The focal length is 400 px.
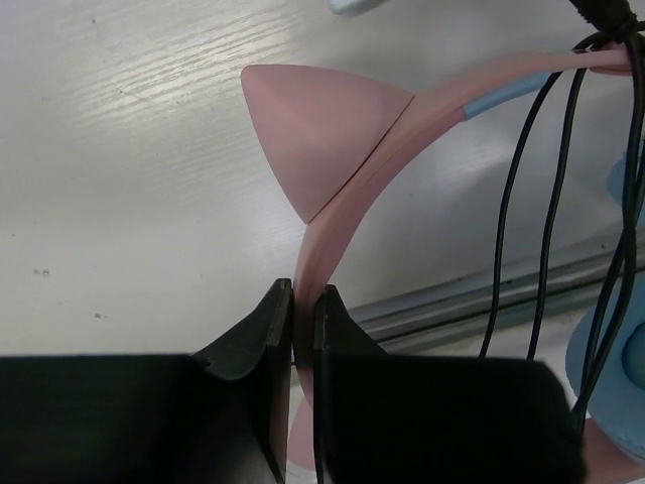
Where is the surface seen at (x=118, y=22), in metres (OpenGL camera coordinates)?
(-0.092, 0.100, -0.176)

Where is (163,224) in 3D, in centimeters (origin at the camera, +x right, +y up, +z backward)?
(-8.8, 1.2, -22.0)

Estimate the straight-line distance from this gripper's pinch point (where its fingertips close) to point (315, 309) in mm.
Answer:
34

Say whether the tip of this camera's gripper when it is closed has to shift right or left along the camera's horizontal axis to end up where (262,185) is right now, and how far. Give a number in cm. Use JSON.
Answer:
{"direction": "left", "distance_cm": 2.6}

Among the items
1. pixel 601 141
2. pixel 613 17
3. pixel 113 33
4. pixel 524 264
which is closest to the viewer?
pixel 613 17

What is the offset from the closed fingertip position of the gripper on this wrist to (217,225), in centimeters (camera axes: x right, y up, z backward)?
(-5.2, 2.8, -7.1)

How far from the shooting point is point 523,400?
0.105 ft

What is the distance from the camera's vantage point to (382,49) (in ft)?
0.597

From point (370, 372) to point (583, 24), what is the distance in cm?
21.5

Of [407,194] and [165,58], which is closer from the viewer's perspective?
[165,58]

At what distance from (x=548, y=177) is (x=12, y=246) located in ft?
0.988

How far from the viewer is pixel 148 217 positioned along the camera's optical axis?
21.8 centimetres

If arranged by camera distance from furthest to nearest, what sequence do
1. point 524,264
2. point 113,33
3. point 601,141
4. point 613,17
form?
point 524,264, point 601,141, point 113,33, point 613,17

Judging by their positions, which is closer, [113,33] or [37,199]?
[113,33]

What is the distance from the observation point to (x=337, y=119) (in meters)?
0.110

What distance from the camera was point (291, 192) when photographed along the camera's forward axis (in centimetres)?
12.5

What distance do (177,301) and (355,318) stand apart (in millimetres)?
110

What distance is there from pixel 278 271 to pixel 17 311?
16.6 centimetres

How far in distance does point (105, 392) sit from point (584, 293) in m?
0.273

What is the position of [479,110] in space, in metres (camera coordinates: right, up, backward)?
(0.041, 0.035, -0.103)

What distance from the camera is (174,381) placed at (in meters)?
0.033

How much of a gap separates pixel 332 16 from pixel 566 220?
0.166 metres

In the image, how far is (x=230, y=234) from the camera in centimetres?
22.3

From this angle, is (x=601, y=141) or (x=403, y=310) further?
(x=403, y=310)

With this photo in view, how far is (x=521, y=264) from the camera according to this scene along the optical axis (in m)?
0.234

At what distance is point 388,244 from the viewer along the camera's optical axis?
22.7 centimetres

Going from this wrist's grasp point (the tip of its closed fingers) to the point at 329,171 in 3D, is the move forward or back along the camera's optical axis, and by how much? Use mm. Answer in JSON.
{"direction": "back", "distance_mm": 38}
